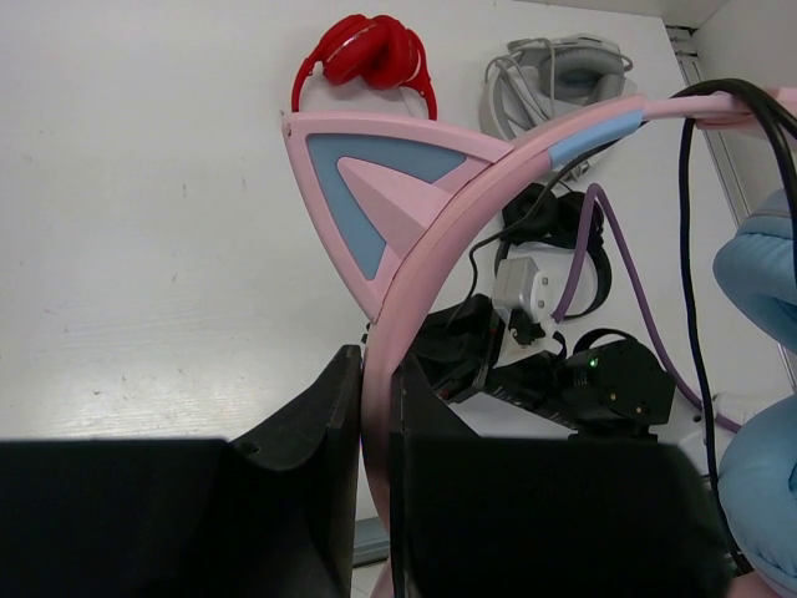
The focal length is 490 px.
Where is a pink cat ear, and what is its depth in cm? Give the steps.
Pixel: (377, 175)
Opposite edges: (295, 114), (430, 224)
Apparent size = √((430 - 295)² + (224 - 114)²) = 174 px
Actual size ≈ 3.9 cm
Depth = focal length · actual size / apparent size = 490 · 3.9 / 174 = 11.0 cm
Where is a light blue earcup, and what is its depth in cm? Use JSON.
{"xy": [754, 267], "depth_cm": 13.1}
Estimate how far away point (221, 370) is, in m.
0.496
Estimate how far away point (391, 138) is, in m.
0.109
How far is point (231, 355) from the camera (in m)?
0.502
